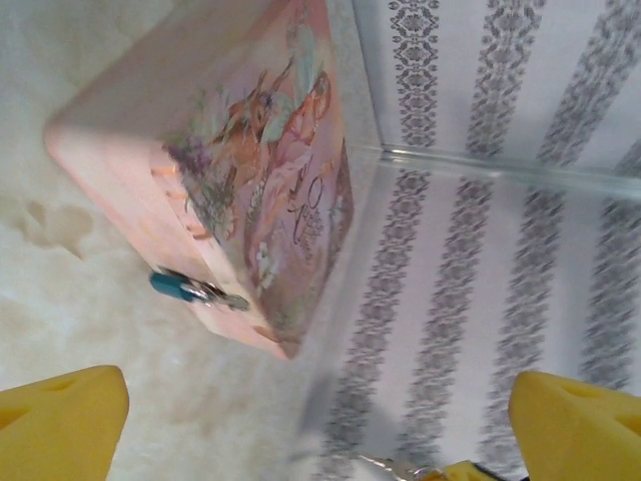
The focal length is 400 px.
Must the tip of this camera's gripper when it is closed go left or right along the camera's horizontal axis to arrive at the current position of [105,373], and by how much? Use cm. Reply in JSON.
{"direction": "left", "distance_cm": 4.7}

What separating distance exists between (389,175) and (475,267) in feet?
0.912

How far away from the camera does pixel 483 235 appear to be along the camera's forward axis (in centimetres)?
80.4

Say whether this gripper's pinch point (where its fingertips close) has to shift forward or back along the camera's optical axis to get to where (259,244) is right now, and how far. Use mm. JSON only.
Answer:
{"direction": "forward", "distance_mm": 155}

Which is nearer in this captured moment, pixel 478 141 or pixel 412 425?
pixel 412 425

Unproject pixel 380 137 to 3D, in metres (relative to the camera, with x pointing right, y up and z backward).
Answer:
(0.148, 0.237, -0.881)

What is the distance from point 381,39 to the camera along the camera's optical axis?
2.055 feet

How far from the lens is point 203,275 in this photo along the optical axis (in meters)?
0.244

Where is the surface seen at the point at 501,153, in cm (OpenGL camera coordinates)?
(38.5, 18.5, -80.4)

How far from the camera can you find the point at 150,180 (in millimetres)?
173

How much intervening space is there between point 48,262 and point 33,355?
52 mm

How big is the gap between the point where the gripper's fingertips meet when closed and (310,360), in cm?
61.9

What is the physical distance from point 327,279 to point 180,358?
15.1 centimetres

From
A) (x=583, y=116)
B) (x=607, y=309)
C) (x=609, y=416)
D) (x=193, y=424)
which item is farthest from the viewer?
(x=607, y=309)

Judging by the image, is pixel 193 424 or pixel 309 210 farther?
pixel 193 424

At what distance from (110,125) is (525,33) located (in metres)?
0.585

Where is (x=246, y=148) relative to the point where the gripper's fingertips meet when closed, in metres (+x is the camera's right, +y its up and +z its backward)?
(-0.037, 0.085, -0.117)

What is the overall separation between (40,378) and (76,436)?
18.3 cm

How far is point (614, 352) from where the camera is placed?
67.7 centimetres

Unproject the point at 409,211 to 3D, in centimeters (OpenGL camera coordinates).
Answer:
(20.8, 7.0, -86.3)

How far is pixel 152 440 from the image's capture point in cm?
32.5

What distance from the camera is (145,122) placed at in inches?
6.81

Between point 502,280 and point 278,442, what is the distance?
509 mm

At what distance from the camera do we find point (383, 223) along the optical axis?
0.868m

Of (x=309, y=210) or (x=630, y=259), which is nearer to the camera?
(x=309, y=210)

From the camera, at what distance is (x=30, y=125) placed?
18.7cm

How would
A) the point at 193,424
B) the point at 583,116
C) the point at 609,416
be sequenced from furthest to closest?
the point at 583,116 > the point at 193,424 > the point at 609,416
